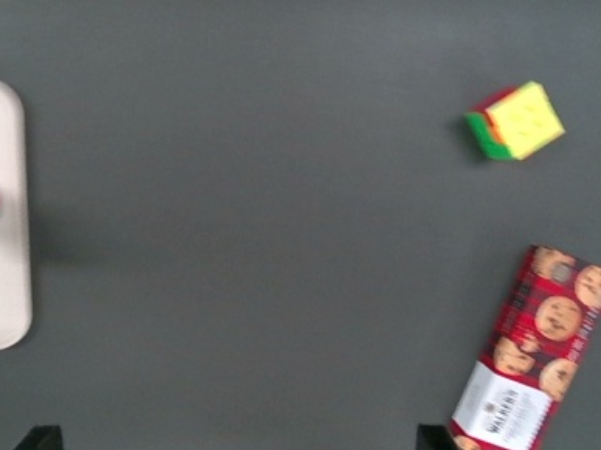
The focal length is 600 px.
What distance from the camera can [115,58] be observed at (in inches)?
22.87

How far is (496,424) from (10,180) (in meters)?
0.569

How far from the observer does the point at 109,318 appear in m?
0.614

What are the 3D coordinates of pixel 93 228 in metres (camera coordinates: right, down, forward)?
(-0.210, 0.004, 0.599)

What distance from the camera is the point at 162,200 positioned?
0.607 metres

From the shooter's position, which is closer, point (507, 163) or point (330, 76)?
point (330, 76)

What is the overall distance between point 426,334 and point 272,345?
0.565 feet

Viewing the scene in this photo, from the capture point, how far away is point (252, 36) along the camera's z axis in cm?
59.9

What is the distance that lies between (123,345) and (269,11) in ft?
1.229

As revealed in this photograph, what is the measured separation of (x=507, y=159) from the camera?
61.8 centimetres

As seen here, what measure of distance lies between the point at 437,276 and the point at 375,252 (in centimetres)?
7.7

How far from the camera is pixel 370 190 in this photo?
640mm

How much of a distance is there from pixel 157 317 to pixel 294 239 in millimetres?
165

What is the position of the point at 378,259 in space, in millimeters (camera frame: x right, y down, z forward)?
(83, 38, 651)

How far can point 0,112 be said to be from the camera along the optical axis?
56.8 centimetres

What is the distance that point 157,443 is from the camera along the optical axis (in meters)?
0.640

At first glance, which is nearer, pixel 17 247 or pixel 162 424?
pixel 17 247

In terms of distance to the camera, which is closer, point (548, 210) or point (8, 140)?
point (8, 140)

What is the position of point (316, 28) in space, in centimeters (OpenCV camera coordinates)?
(1.5, -19.9, 60.8)

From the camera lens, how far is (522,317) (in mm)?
645

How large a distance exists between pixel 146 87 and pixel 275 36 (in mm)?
139
